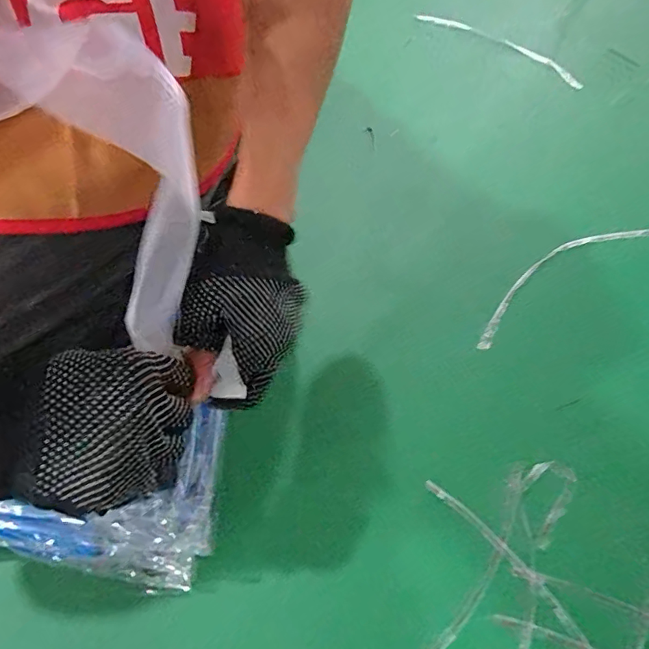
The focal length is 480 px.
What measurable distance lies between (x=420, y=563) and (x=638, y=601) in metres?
0.188

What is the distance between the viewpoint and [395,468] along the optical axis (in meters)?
0.467

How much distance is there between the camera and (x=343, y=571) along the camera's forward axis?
437mm

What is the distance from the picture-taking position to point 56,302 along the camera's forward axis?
27.3cm

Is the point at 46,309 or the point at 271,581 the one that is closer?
the point at 46,309

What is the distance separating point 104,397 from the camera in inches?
9.65

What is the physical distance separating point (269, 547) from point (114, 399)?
27.1 centimetres

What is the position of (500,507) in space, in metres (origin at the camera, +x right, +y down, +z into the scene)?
(0.167, 0.174, 0.451)

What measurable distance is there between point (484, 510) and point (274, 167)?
36.4 cm

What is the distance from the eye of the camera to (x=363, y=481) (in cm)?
46.5

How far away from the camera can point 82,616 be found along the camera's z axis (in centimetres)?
41.4

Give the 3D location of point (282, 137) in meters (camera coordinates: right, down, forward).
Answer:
(-0.025, -0.112, 0.285)

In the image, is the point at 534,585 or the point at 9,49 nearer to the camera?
the point at 9,49

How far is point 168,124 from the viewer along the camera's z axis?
24.9 cm

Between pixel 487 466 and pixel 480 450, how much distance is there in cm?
1.7

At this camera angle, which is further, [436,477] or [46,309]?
[436,477]

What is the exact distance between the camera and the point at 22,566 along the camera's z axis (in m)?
0.426

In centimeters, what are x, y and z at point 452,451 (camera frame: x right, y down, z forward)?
(12.8, 12.8, 47.7)

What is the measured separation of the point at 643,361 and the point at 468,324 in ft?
0.658

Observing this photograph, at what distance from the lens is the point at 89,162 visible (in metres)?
0.258

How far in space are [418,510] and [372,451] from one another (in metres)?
0.068
